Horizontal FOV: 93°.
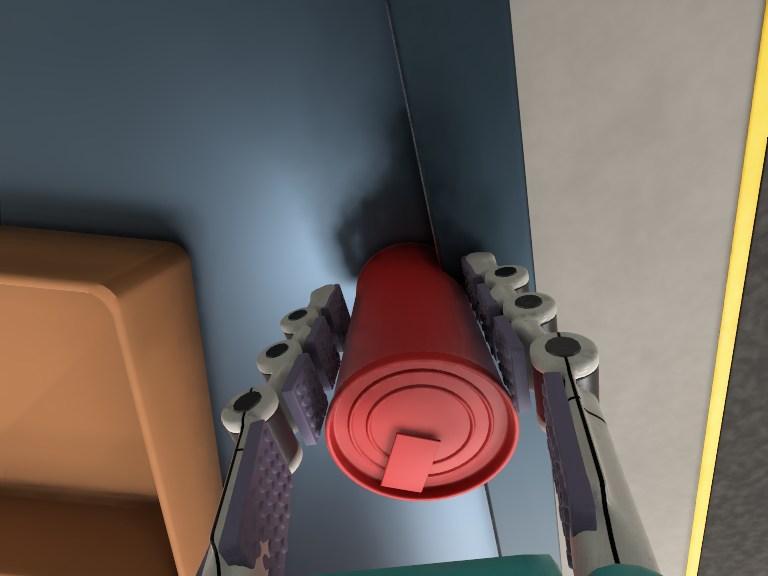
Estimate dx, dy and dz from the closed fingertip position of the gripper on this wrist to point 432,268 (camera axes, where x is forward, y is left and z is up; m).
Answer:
(0.010, -0.013, 0.018)

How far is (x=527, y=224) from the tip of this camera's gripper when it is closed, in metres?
0.062

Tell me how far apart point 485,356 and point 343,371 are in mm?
44

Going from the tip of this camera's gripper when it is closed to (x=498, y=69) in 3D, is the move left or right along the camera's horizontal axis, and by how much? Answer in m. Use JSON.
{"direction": "right", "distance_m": 0.032}

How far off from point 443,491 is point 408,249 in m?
0.104

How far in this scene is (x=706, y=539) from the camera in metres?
1.626

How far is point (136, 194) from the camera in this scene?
18.3 cm

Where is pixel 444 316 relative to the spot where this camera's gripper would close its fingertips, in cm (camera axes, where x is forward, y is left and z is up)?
(-2.9, -1.2, 0.0)

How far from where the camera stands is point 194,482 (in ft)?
0.728

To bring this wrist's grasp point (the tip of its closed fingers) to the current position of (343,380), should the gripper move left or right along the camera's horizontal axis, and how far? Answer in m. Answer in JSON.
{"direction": "left", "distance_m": 0.020}

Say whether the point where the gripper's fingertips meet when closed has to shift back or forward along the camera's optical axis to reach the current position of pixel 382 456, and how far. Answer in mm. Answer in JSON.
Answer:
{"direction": "back", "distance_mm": 32}

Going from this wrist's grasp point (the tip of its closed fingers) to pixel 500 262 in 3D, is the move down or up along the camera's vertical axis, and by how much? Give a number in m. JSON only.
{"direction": "up", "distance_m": 0.020}

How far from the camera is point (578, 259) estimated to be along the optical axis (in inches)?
44.14

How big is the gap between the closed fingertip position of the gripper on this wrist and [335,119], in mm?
92

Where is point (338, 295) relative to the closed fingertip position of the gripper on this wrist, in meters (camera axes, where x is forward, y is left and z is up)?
(0.012, 0.029, 0.006)

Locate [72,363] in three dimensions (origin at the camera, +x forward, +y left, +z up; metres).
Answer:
(0.224, 0.192, -0.046)

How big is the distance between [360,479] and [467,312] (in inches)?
2.67

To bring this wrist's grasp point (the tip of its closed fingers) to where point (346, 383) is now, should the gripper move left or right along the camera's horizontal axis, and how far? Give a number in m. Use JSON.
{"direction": "left", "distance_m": 0.019}

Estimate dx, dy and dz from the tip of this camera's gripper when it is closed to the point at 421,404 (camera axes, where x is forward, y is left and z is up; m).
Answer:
(-0.042, -0.003, -0.025)

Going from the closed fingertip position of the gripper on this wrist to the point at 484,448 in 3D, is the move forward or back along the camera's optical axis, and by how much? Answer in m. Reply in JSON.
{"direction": "back", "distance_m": 0.036}
